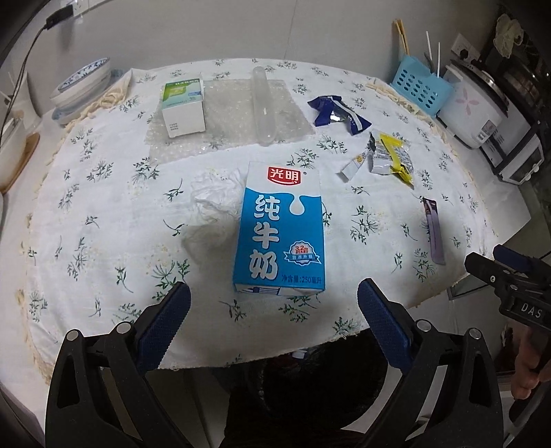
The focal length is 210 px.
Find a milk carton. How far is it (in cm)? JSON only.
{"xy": [281, 231], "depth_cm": 15.8}
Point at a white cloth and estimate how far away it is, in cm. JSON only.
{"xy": [103, 214], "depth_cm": 18.2}
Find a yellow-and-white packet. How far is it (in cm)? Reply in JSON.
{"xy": [393, 159], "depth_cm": 25.1}
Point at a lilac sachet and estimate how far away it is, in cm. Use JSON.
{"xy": [433, 231], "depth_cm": 23.4}
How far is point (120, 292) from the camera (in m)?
0.152
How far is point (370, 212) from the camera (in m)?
0.231
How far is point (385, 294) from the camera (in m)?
0.187
